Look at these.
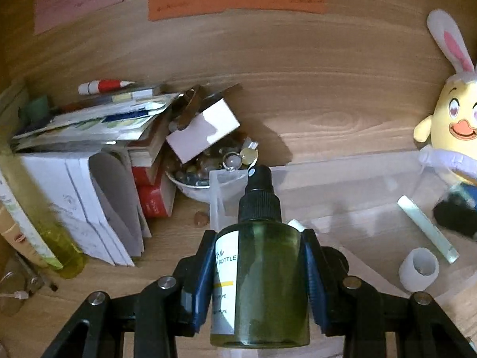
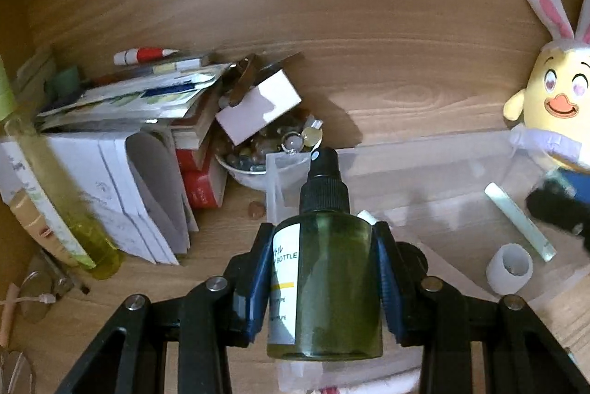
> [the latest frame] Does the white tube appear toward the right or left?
right
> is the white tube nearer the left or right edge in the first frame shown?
right
